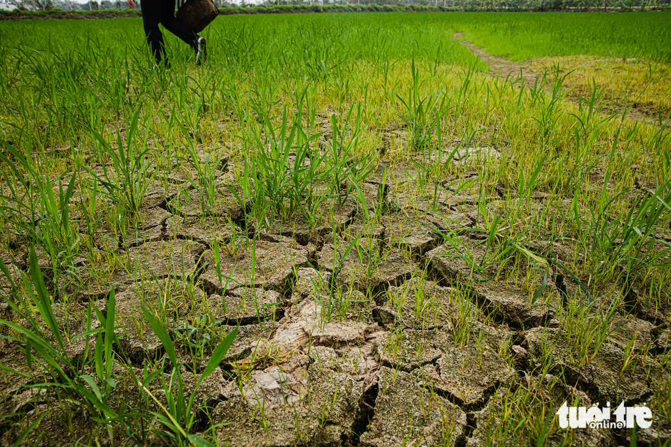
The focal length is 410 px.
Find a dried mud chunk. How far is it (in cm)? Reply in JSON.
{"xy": [290, 408], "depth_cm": 49.3}
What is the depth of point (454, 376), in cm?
52.6
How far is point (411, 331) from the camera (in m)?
0.591
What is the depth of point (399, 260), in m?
0.731
